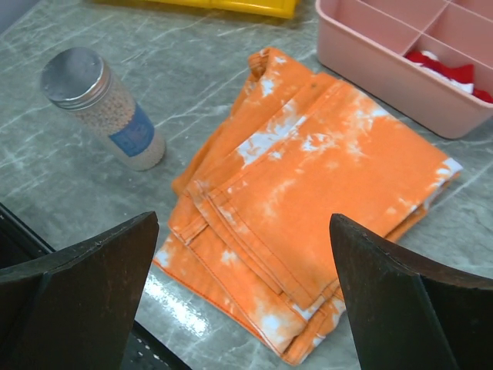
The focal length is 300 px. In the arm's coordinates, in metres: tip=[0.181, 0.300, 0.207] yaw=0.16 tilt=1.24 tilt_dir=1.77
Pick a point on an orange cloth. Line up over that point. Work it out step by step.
Orange cloth: pixel (305, 150)
Spot straight below the gripper: (265, 261)
Gap right in the picture: about 0.046 m
Gap up in the picture: about 0.122 m
Picture right, in the arm's axes = (cos(yaw), sin(yaw)) = (cos(0.16), sin(0.16)) = (0.987, 0.159)
Picture up, in the arm's axes = (-sin(yaw), cos(yaw)) = (-0.159, 0.987)
Move = gap right * picture right + gap up * picture up = 0.046 * (0.987, 0.159) + 0.122 * (-0.159, 0.987) = (0.026, 0.128) m
New position = tip + move = (0.181, 0.300) + (0.026, 0.128) = (0.207, 0.428) m
Length of the move = sqrt(0.026^2 + 0.128^2) = 0.131 m
Already lined up (within 0.02 m)? 0.131 >= 0.02, so no
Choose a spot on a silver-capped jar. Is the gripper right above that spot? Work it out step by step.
Silver-capped jar: pixel (79, 82)
Spot straight below the gripper: (265, 261)
Gap right in the picture: about -0.145 m
Gap up in the picture: about 0.132 m
Picture right, in the arm's axes = (cos(yaw), sin(yaw)) = (cos(0.16), sin(0.16)) = (0.987, 0.159)
Picture up, in the arm's axes = (-sin(yaw), cos(yaw)) = (-0.159, 0.987)
Move = gap right * picture right + gap up * picture up = -0.145 * (0.987, 0.159) + 0.132 * (-0.159, 0.987) = (-0.164, 0.107) m
New position = tip + move = (0.181, 0.300) + (-0.164, 0.107) = (0.017, 0.407) m
Length of the move = sqrt((-0.164)^2 + 0.107^2) = 0.196 m
Lined up (within 0.02 m)? 0.196 >= 0.02, so no
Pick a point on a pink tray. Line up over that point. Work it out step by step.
Pink tray: pixel (360, 22)
Spot straight below the gripper: (265, 261)
Gap right in the picture: about 0.125 m
Gap up in the picture: about 0.297 m
Picture right, in the arm's axes = (cos(yaw), sin(yaw)) = (cos(0.16), sin(0.16)) = (0.987, 0.159)
Picture up, in the arm's axes = (-sin(yaw), cos(yaw)) = (-0.159, 0.987)
Move = gap right * picture right + gap up * picture up = 0.125 * (0.987, 0.159) + 0.297 * (-0.159, 0.987) = (0.076, 0.313) m
New position = tip + move = (0.181, 0.300) + (0.076, 0.313) = (0.257, 0.613) m
Length of the move = sqrt(0.076^2 + 0.313^2) = 0.322 m
Already lined up (within 0.02 m)? 0.322 >= 0.02, so no
